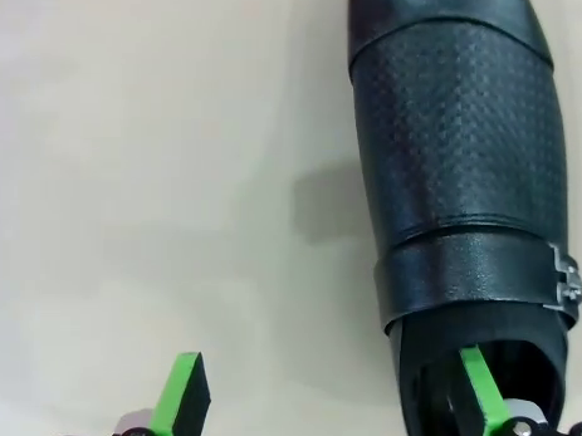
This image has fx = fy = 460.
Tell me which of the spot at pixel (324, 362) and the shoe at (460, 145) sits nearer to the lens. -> The shoe at (460, 145), I think.
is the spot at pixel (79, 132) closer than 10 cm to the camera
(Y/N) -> N
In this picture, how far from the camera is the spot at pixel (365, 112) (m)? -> Maybe 0.170 m.
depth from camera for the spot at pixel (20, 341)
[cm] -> I'd estimate 31.7 cm.
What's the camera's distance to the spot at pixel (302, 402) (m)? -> I'd say 0.273 m.
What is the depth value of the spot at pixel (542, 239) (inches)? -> Roughly 5.6 in.
